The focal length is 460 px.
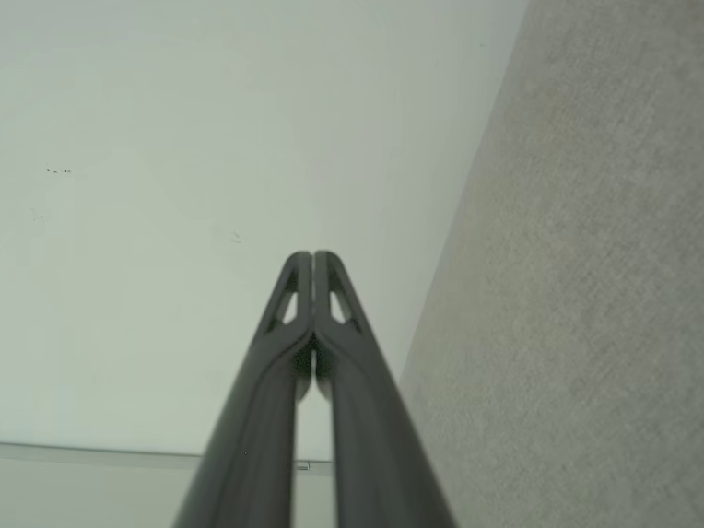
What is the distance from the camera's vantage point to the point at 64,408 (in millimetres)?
791

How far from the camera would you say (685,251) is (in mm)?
174

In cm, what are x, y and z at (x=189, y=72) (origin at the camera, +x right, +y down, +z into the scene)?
(-20.1, -23.7, 52.9)

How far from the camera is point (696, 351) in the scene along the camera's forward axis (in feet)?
0.552

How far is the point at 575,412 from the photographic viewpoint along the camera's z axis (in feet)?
0.749

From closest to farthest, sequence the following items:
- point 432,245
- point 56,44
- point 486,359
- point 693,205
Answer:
point 693,205, point 486,359, point 56,44, point 432,245

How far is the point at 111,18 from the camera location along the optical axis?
1.605 ft

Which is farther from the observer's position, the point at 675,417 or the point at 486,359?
the point at 486,359

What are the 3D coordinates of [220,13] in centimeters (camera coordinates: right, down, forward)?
(-15.1, -29.0, 49.4)

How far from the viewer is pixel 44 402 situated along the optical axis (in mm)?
781

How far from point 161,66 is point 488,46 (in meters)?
0.393

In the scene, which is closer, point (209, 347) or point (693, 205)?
point (693, 205)

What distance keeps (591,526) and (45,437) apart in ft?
3.120

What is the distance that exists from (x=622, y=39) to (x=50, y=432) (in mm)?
1021

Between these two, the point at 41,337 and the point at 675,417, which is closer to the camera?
the point at 675,417

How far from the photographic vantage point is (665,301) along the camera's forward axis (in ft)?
0.595

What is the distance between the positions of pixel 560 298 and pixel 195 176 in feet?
1.650

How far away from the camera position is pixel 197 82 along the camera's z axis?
536mm

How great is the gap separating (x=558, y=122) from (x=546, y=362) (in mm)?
133

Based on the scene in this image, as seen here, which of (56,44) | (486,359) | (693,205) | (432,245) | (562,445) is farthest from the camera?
(432,245)

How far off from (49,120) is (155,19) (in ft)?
0.657

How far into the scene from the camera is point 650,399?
187mm

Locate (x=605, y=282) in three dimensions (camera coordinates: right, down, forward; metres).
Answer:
(0.113, 0.008, 0.213)
